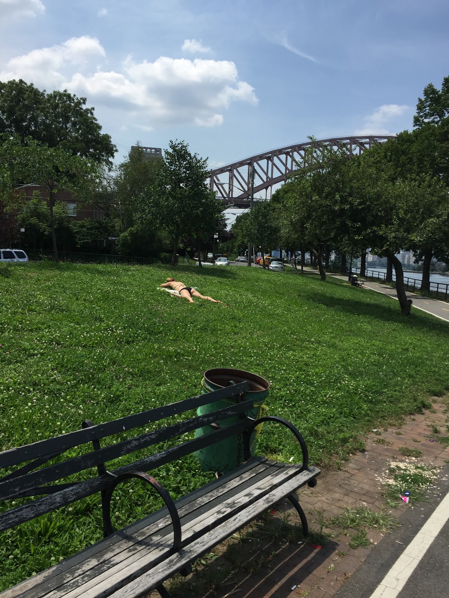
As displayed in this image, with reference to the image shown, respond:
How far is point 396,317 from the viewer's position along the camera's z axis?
1761 cm

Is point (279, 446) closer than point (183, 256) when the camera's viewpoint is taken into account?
Yes

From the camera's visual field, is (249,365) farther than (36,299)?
No

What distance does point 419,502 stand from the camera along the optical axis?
4.14 m

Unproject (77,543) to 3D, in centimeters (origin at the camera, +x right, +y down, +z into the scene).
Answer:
(-103, 172, 311)

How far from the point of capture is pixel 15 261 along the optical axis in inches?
664

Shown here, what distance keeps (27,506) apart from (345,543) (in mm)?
2437

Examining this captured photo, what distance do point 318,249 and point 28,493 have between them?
3640 cm

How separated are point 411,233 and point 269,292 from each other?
6214 mm

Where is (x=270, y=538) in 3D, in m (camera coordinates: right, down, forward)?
(0.36, 1.89, 3.49)

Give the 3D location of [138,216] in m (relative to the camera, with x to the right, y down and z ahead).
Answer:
(-5.16, -4.94, 26.59)

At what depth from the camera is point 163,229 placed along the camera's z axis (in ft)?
87.7

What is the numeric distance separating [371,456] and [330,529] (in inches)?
65.8

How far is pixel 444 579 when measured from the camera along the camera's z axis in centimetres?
307

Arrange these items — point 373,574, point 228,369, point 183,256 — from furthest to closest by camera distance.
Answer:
1. point 183,256
2. point 228,369
3. point 373,574

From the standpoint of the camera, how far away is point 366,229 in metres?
18.2

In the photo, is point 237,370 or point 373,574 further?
point 237,370

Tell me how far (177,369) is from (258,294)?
10966 millimetres

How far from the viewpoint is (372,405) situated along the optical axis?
670cm

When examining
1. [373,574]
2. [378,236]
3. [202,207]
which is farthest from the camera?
[202,207]

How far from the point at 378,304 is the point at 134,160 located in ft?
127

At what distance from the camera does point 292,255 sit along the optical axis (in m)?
66.4

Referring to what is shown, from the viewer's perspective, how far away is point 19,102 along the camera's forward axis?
5384 cm
